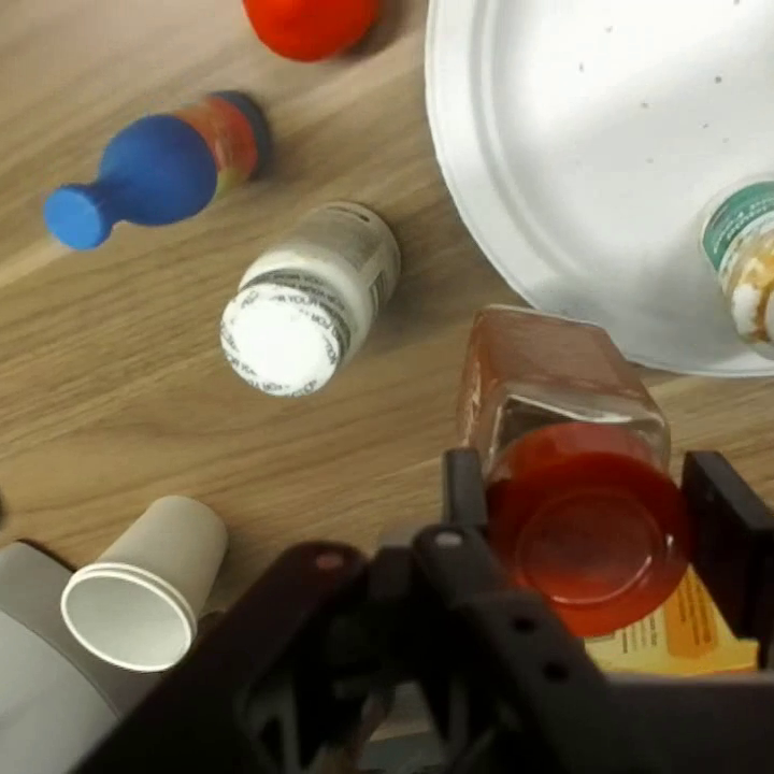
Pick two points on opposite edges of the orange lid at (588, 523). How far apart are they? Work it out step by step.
Real size ~ 4.3 cm
Opposite edges: (528, 435), (649, 612)
Size in pixels = sqrt((649 - 528)**2 + (612 - 435)**2) = 214 px
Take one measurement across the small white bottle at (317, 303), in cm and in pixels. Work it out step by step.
Real size ~ 4.3 cm
Opposite edges: (266, 252), (360, 346)
Size in pixels = sqrt((360 - 266)**2 + (346 - 252)**2) = 133 px
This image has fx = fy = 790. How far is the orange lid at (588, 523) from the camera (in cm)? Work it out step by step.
Depth = focal length * real size / size in pixels = 790 * 4.3 / 214 = 15.9 cm
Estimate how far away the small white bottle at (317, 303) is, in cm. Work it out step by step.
Depth = focal length * real size / size in pixels = 790 * 4.3 / 133 = 25.5 cm
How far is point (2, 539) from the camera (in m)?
0.439
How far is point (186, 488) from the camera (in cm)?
40.0
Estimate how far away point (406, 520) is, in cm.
38.8
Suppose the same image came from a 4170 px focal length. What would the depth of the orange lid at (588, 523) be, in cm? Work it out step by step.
Depth = focal length * real size / size in pixels = 4170 * 4.3 / 214 = 83.8 cm
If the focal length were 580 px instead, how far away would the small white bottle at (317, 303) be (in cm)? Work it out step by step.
Depth = focal length * real size / size in pixels = 580 * 4.3 / 133 = 18.8 cm
